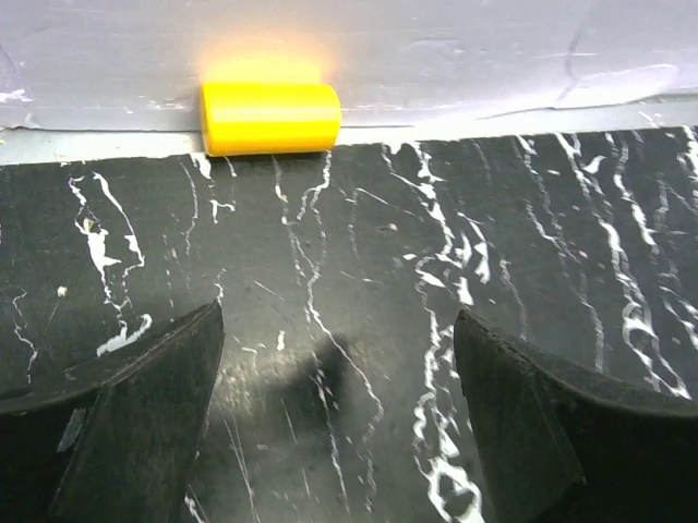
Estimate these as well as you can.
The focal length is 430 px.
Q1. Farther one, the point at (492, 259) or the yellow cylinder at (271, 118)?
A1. the point at (492, 259)

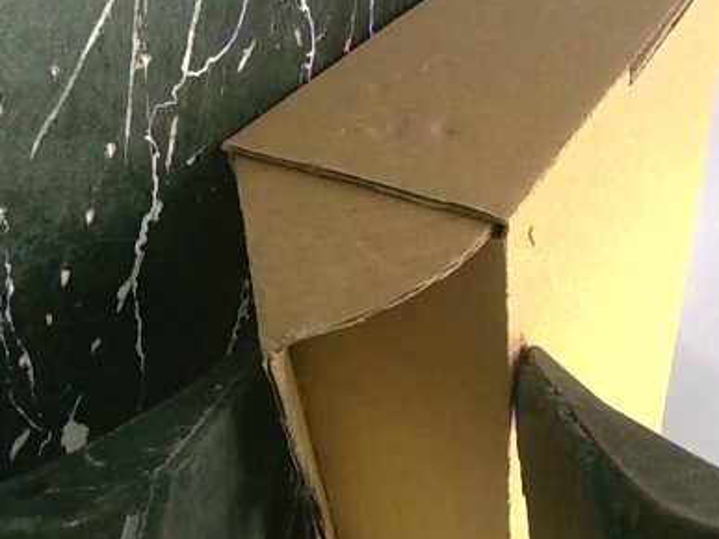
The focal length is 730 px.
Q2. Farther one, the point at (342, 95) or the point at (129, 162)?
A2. the point at (342, 95)

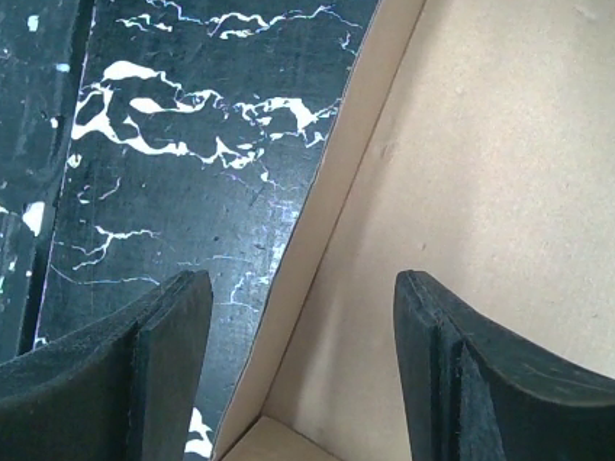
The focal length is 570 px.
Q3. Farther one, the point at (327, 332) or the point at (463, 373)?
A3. the point at (327, 332)

